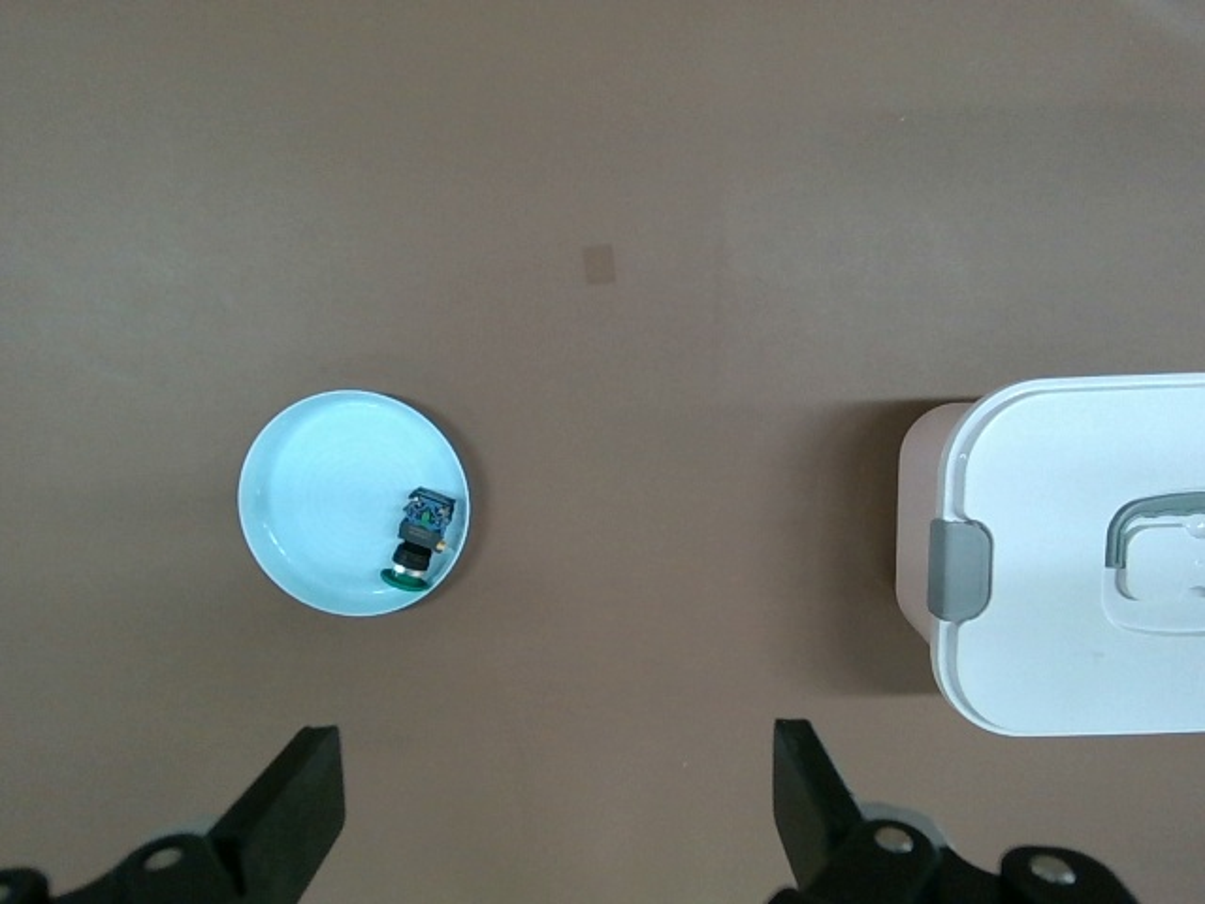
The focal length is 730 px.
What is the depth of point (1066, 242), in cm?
57.7
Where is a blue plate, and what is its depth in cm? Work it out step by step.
Location: (311, 486)
Endpoints: (238, 503), (469, 503)
Apparent span = 469 - 238 = 231 px
Actual span ≈ 18.7 cm
Distance = focal length * actual span / apparent span = 730 * 18.7 / 231 = 59.1 cm
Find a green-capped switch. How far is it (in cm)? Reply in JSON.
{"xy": [424, 533], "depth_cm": 57.5}
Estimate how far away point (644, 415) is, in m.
0.593
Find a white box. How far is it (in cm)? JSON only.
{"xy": [1074, 567], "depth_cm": 45.5}
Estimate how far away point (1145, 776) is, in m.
0.639
